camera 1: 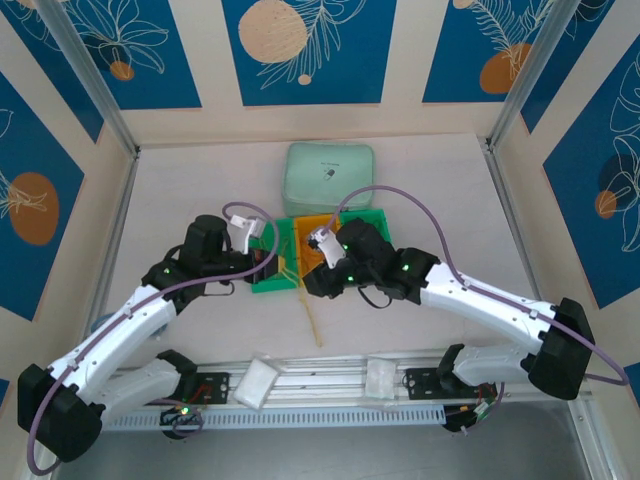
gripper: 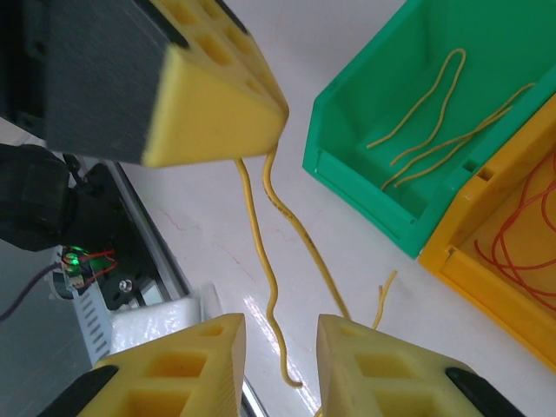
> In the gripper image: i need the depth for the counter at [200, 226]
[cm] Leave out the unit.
36.0
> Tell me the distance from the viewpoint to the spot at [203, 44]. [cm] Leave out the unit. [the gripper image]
9.1
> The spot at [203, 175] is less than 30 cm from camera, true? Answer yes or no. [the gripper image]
no
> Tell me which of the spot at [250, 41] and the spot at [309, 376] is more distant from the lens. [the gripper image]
spot at [309, 376]
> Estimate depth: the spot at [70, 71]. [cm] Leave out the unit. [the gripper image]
8.4
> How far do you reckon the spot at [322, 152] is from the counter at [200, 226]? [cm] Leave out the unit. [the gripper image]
15.9
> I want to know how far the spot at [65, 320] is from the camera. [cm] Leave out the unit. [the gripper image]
40.0
